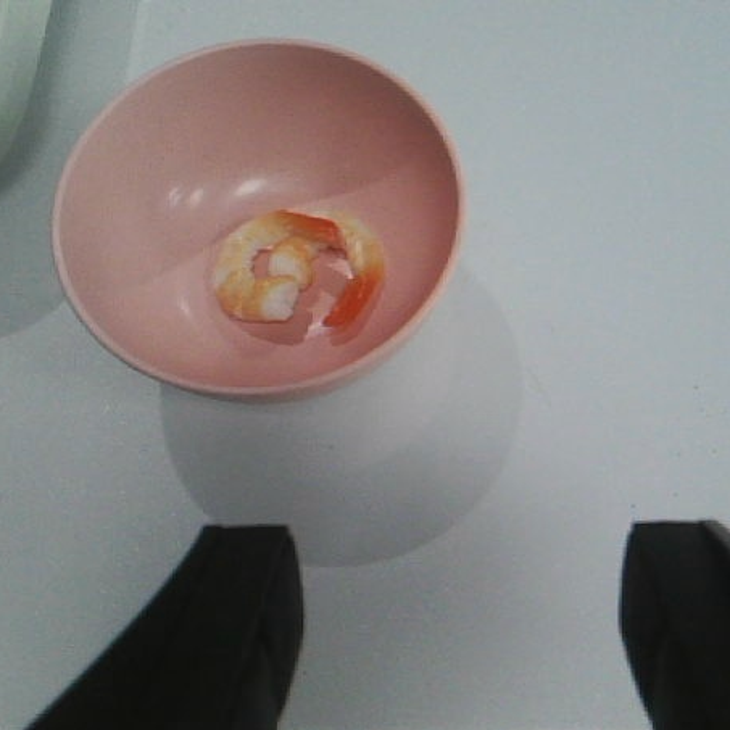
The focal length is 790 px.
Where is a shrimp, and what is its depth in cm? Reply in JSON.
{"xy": [263, 269], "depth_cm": 30.4}
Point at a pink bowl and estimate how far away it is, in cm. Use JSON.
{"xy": [245, 129], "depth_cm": 30.4}
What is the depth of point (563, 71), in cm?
36.1
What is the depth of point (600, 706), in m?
0.27
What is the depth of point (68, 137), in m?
0.34
